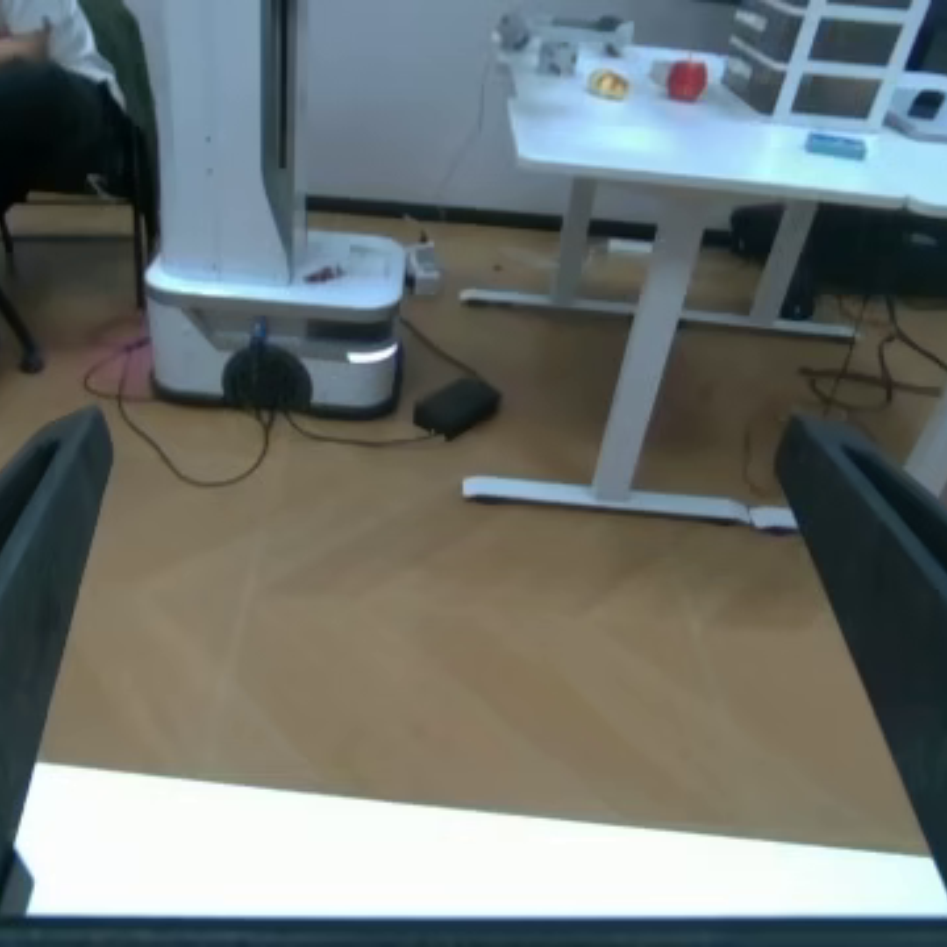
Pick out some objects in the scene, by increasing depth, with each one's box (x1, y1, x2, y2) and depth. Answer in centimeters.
white storage rack: [723, 0, 929, 132], 153.5 cm
red apple: [668, 58, 708, 103], 167.1 cm
white mobile robot: [147, 0, 405, 418], 182.0 cm
black power adapter: [413, 376, 500, 442], 194.3 cm
white power strip: [405, 242, 442, 297], 253.1 cm

